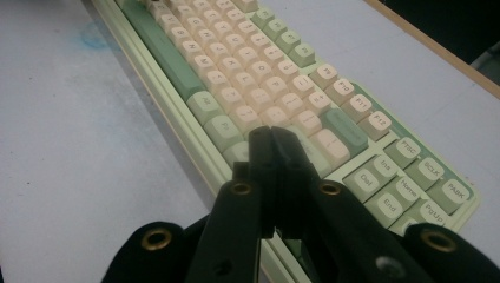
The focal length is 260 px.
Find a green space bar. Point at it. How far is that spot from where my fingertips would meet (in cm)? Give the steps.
Where the fingertips would meet: pixel (269, 156), depth ≈ 11.2 cm
Green space bar: pixel (186, 81), depth ≈ 17.8 cm
Ahead = object depth - fingertip depth = 17.8 - 11.2 = 6.6 cm
Right of the fingertips ≈ -5.2 cm
Down from the fingertips ≈ -4.8 cm
Distance = sqrt(ahead^2 + right^2 + down^2) = sqrt(6.6^2 + (-5.2)^2 + (-4.8)^2) = 9.7 cm
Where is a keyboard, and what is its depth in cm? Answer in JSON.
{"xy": [235, 76], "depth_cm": 19.1}
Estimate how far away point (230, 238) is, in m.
0.056
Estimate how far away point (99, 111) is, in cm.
18.1
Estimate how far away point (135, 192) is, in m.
0.154
